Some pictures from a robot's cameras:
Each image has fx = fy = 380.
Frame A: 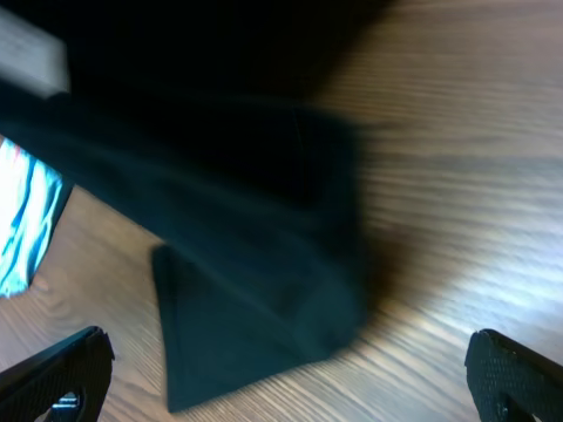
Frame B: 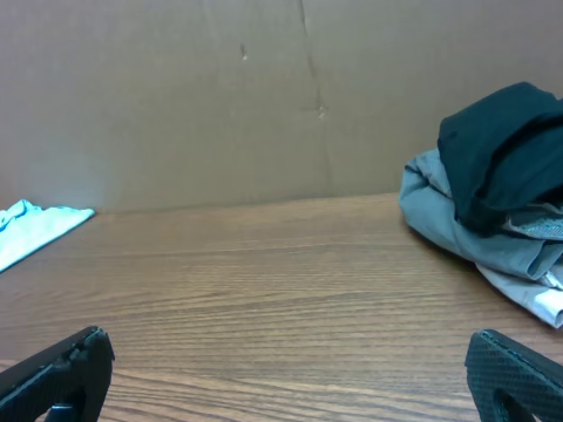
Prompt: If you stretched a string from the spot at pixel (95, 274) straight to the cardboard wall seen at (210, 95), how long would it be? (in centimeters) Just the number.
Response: 33

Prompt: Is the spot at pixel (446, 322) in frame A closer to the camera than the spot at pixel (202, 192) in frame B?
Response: yes

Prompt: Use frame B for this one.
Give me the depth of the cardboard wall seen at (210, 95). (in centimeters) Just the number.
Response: 63

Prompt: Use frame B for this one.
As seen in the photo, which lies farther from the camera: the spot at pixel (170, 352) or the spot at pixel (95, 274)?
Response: spot at pixel (95, 274)

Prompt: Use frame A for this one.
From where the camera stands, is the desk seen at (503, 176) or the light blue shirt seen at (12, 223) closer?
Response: desk

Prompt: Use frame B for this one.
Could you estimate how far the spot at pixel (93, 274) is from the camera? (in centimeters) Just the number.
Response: 56

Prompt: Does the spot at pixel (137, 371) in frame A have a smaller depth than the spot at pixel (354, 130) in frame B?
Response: yes

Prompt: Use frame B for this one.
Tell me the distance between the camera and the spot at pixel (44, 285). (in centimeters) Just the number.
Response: 56

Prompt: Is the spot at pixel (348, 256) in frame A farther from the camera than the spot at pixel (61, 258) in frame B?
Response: no

